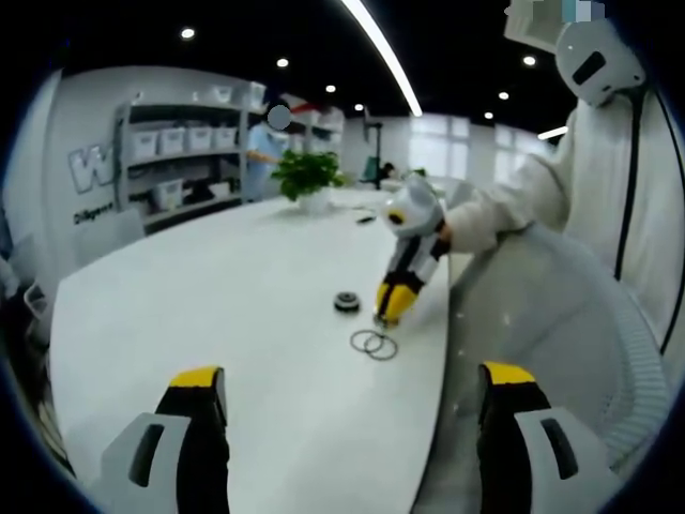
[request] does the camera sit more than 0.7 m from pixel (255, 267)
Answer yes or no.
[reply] No
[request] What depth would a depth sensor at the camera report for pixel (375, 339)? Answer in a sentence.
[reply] The range from the camera to pixel (375, 339) is 0.298 m.
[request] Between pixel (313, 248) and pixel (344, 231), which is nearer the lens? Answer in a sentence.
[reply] Looking at pixel (344, 231) and pixel (313, 248), the camera sits closer to pixel (313, 248).
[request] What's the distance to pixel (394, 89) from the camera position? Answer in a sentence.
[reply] Measured from the camera, pixel (394, 89) is 3.880 m away.
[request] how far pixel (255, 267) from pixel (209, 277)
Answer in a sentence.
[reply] The segment joining pixel (255, 267) and pixel (209, 277) has a length of 0.113 m.
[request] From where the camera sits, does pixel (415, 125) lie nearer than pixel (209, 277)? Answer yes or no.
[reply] No
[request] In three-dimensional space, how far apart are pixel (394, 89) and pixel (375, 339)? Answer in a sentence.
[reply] In the real scene, pixel (394, 89) and pixel (375, 339) are separated by 5.402 m, point to point.
